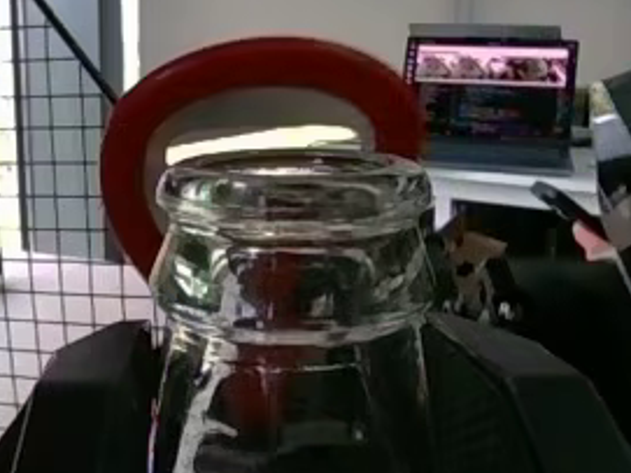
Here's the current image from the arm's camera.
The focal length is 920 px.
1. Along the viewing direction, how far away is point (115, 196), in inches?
4.8
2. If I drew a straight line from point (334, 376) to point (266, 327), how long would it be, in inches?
0.3
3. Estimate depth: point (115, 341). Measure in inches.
3.9
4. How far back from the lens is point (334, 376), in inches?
3.6
